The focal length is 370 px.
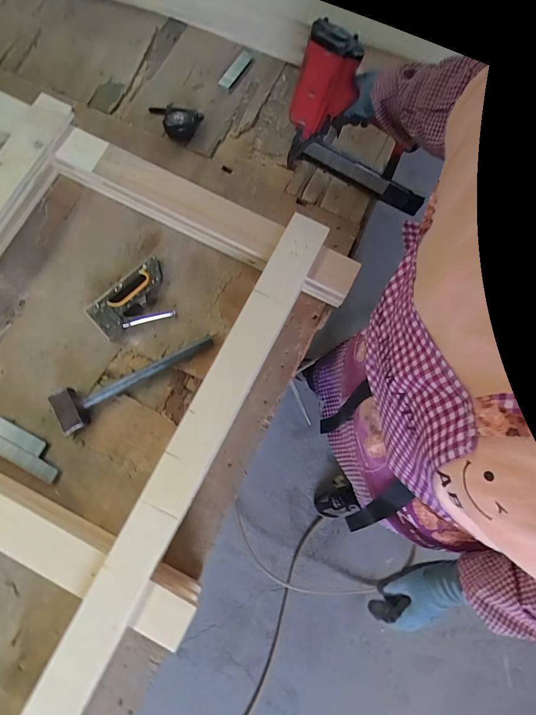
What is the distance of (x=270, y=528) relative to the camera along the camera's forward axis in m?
1.247

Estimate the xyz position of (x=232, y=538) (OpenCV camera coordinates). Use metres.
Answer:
(-0.118, 0.602, 1.215)

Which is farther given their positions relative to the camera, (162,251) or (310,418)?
(310,418)

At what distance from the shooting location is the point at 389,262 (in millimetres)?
1448

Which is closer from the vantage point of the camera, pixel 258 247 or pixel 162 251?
pixel 258 247

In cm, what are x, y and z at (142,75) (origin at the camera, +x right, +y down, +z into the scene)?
(-29.6, -66.3, 86.0)

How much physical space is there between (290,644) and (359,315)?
117.2 cm

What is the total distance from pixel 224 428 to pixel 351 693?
112.1 cm

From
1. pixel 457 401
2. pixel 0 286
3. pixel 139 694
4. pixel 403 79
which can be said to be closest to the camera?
pixel 457 401

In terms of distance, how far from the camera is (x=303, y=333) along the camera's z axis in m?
0.748

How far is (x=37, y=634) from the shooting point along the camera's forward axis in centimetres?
61.2

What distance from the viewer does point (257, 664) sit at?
3.784 feet

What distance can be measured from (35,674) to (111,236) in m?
0.795

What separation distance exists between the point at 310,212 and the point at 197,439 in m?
0.530

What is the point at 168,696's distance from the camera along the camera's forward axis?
1.133 metres

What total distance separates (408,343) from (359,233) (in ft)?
1.817

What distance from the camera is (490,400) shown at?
0.238 metres

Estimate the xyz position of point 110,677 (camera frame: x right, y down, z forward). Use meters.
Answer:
(-0.263, 0.533, 0.610)

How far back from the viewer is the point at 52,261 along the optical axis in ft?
2.444

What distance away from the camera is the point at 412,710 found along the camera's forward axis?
1150 mm

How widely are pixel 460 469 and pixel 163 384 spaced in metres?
0.573

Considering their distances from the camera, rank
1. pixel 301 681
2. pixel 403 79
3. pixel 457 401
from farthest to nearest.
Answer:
1. pixel 301 681
2. pixel 403 79
3. pixel 457 401

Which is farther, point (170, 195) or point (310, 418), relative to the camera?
point (310, 418)
